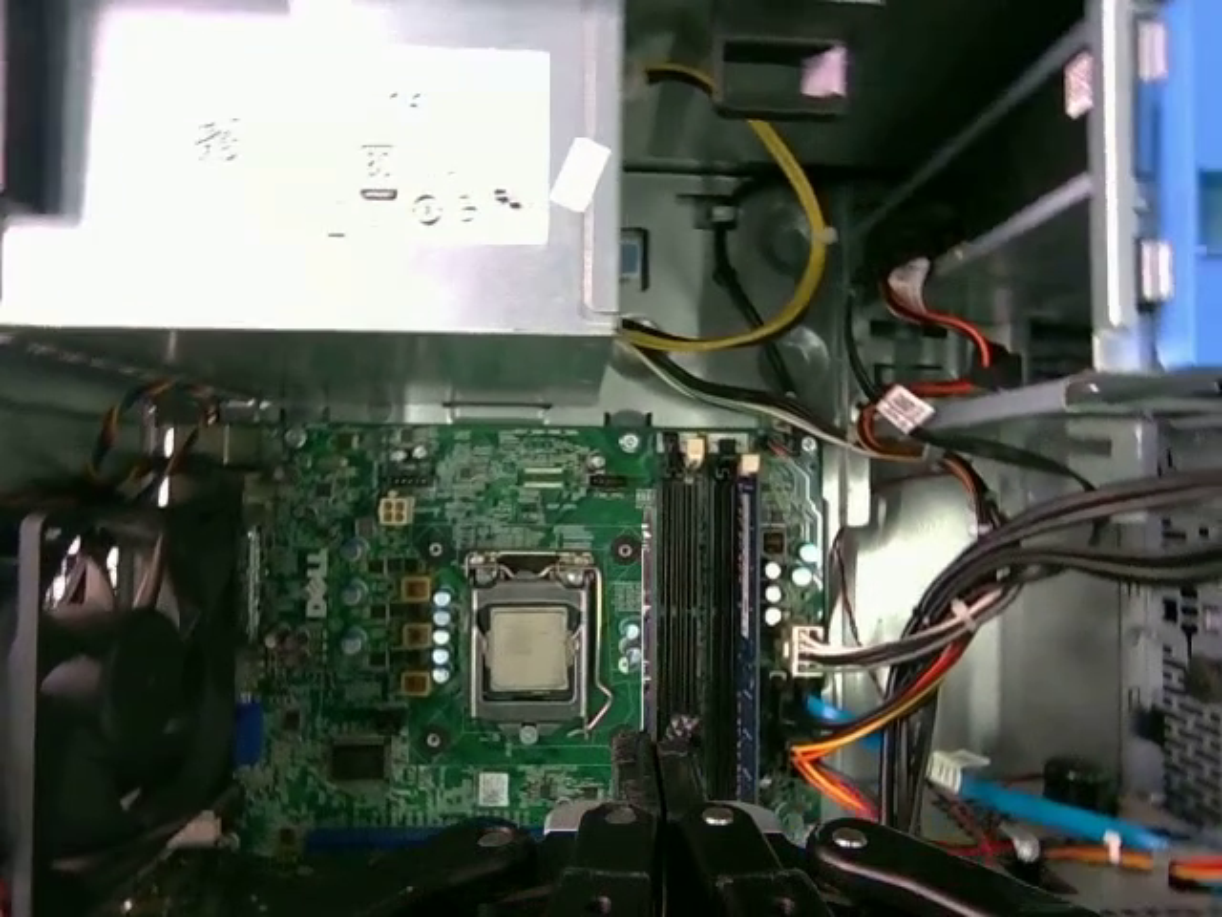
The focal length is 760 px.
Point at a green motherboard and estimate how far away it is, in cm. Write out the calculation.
Location: (482, 600)
Endpoints: (249, 639), (785, 639)
Size in the image = 785 - 249 = 536 px
Actual size ≈ 21.1 cm
Depth = focal length × actual size / size in the image = 760 × 21.1 / 536 = 29.9 cm
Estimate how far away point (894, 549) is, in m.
0.326
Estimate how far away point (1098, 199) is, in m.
0.167
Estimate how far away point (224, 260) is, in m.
0.159
